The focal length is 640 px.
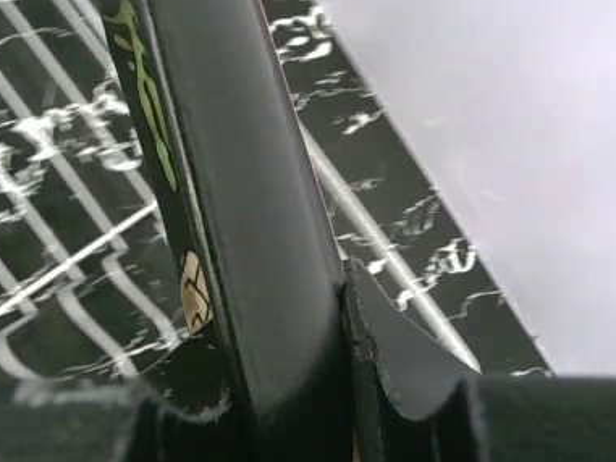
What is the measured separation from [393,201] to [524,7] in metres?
0.177

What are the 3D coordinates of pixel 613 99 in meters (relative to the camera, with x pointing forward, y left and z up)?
(0.356, -0.176, 0.076)

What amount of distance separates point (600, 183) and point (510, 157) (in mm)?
66

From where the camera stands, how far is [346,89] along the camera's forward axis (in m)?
0.494

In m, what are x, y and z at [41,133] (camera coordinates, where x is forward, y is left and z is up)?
(0.384, 0.163, 0.060)

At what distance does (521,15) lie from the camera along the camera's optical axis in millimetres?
371

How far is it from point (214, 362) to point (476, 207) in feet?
1.415

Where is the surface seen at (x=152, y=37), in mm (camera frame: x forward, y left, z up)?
(101, 25, 31)

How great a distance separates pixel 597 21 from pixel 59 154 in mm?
323

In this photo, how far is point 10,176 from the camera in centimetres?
37.1

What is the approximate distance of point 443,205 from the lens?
512mm

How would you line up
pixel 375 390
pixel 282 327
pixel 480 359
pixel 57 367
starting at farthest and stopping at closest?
pixel 480 359, pixel 57 367, pixel 282 327, pixel 375 390

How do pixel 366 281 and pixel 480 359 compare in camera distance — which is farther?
pixel 480 359

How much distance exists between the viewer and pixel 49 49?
0.396m

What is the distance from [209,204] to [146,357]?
0.309m

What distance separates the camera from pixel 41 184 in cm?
37.8

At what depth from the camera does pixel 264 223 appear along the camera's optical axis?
100mm

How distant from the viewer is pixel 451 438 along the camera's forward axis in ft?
0.120

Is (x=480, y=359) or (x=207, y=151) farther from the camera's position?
(x=480, y=359)

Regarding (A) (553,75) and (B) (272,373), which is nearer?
(B) (272,373)

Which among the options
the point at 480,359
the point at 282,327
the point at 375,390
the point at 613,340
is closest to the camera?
the point at 375,390

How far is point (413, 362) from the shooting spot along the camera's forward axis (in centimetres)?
8.5

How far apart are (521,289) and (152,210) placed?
0.959ft
